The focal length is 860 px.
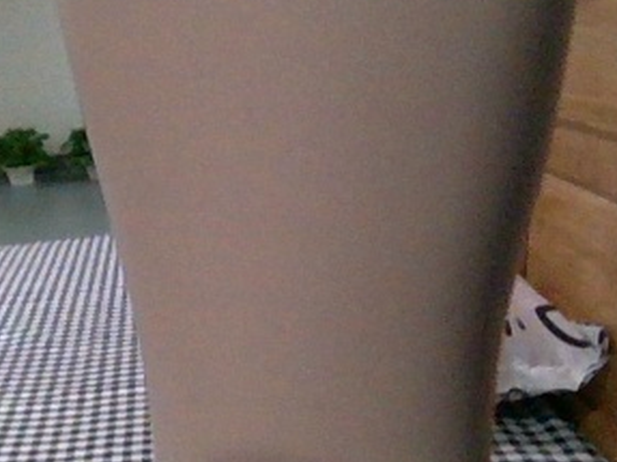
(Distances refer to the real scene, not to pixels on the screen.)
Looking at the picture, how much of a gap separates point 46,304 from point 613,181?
34.69 inches

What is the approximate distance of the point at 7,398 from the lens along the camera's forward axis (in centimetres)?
103.4

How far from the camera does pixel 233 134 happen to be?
6.4cm

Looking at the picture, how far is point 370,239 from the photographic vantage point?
0.212 ft

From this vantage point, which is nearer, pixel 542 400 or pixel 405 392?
pixel 405 392

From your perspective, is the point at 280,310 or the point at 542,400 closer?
the point at 280,310

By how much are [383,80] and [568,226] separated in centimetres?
94.4

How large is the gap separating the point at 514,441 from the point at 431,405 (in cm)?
90.4

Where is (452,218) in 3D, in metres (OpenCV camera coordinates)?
(0.011, -0.001, 0.066)

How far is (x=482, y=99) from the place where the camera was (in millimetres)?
65

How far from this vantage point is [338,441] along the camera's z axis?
0.216 feet

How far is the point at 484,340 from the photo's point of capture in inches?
2.77

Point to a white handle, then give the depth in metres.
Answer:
(314, 280), 0.065 metres

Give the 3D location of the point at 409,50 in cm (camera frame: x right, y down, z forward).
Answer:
(0.7, -1.3, 6.3)

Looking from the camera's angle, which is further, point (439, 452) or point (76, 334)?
point (76, 334)

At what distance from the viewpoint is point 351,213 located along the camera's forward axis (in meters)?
0.064

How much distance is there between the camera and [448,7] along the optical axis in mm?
63
